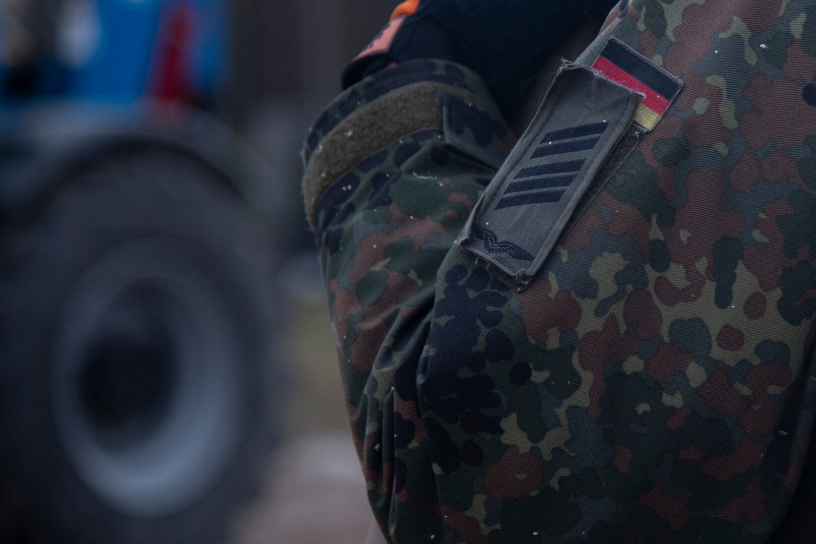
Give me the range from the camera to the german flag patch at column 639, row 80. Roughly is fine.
80 cm

